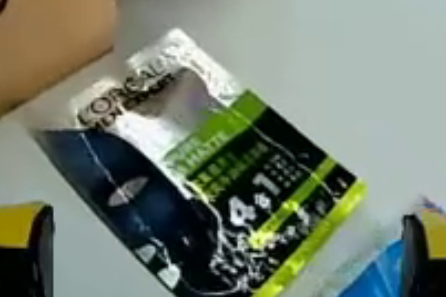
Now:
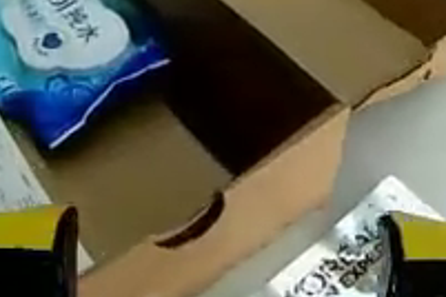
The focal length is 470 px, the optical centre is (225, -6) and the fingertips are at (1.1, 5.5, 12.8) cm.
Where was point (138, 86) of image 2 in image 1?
out of view
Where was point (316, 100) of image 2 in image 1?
out of view
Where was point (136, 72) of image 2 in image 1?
out of view
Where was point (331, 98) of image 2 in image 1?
out of view
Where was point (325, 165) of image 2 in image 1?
out of view
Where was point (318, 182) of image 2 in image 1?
[100, 14]
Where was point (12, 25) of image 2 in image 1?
out of view
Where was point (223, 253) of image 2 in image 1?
[22, 59]
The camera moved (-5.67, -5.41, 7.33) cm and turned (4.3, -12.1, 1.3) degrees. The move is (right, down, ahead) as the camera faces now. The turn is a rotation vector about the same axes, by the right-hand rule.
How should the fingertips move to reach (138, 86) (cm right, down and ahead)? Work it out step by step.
In image 1: out of view, so can't triangulate
Estimated depth: about 28.5 cm
Right of the camera: about -5.4 cm
Down from the camera: about 5.7 cm
From the fingertips = (right, down, depth) - fingertips = (-5.4, 5.7, 28.5) - (1.1, 5.5, 12.8) = (-6.5, 0.2, 15.7) cm
Is that point where the fingertips would close? no
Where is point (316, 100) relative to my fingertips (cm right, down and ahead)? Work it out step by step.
In image 1: out of view, so can't triangulate
Estimated depth: about 19.0 cm
Right of the camera: about 3.8 cm
Down from the camera: about 4.4 cm
From the fingertips = (right, down, depth) - fingertips = (3.8, 4.4, 19.0) - (1.1, 5.5, 12.8) = (2.7, -1.1, 6.2) cm
Is that point where the fingertips would close? no
